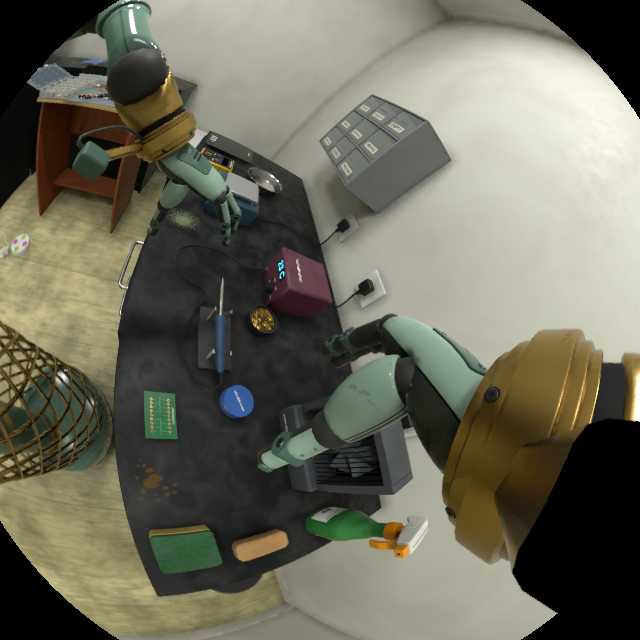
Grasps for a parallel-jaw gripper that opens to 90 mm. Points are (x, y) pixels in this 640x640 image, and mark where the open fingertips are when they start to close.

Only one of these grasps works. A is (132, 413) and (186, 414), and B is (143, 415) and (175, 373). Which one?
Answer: A

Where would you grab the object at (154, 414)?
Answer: [[134, 411], [186, 417]]

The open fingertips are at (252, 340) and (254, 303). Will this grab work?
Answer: No

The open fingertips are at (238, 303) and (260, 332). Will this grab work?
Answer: No

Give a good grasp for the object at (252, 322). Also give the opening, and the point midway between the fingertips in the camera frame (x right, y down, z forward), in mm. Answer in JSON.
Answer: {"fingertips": [[246, 307], [272, 337]], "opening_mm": 84, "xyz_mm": [-127, 6, 468]}

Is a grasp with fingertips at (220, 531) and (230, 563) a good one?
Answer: No

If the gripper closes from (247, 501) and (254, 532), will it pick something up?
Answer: No

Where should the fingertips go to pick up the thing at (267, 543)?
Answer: [[251, 522], [269, 555]]

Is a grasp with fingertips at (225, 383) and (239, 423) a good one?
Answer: Yes

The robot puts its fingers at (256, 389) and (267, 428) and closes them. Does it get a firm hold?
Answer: No

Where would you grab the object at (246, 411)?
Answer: [[227, 382], [243, 422]]

